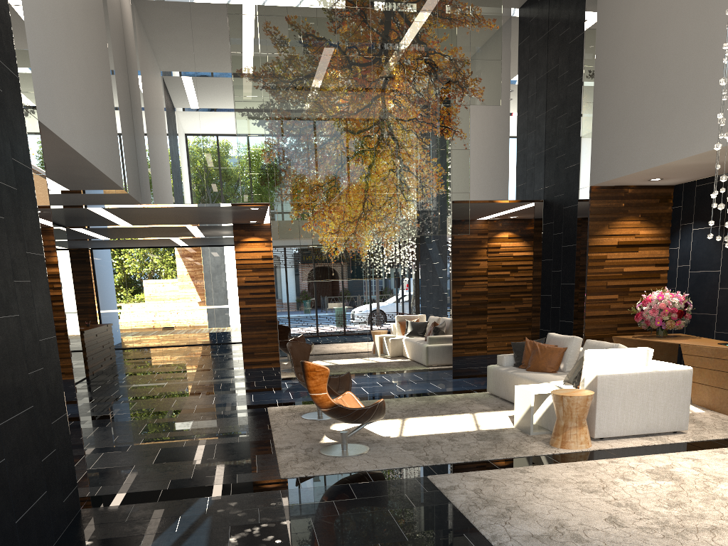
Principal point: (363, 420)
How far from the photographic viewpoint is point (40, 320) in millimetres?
4055

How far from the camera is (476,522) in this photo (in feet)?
13.5

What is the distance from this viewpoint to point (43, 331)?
4091 mm

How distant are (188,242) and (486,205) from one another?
29.2ft

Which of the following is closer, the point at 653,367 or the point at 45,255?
the point at 45,255

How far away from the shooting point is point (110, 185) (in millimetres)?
7057

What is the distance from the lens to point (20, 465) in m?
3.54

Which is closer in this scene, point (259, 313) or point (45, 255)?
point (45, 255)

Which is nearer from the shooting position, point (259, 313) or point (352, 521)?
point (352, 521)

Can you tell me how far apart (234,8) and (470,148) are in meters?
3.84

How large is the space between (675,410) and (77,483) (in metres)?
5.46

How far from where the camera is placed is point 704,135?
635cm

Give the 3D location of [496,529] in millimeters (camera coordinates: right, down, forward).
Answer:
(858, 706, 3968)

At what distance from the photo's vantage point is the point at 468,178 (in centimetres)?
858

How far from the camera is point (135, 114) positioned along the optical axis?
333 inches

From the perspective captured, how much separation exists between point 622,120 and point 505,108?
2264 millimetres

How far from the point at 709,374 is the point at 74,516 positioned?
683 cm

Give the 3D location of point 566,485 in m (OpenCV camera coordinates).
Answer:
(1.57, 0.51, 4.75)

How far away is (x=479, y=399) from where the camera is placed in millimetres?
8272

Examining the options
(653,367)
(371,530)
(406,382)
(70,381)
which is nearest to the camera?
(371,530)

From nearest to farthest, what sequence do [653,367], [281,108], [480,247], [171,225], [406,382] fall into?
[653,367] → [281,108] → [406,382] → [171,225] → [480,247]

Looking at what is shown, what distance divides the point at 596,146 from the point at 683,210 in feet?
5.10

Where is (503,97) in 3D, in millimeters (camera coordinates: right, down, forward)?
(2129, -4926, 9342)
